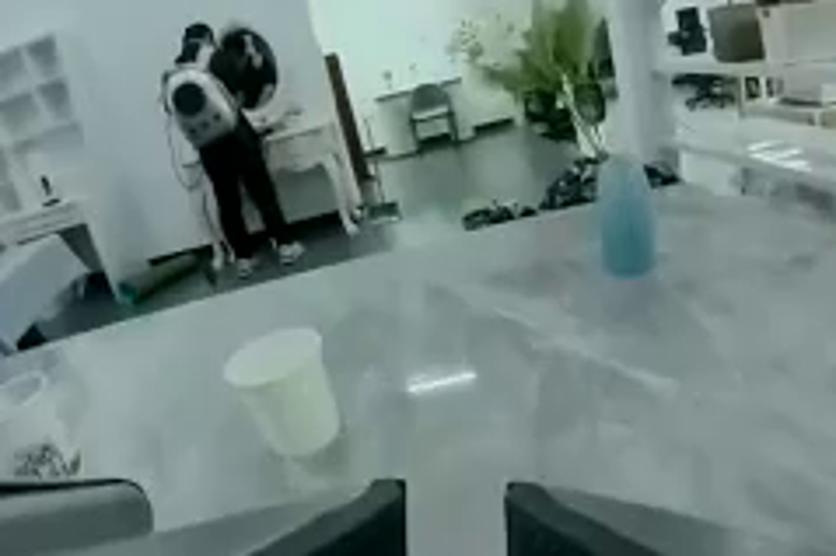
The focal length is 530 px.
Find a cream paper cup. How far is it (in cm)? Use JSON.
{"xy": [285, 389], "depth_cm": 33.4}
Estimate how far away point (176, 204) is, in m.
3.542
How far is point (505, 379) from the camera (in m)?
0.402
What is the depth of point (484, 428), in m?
0.352
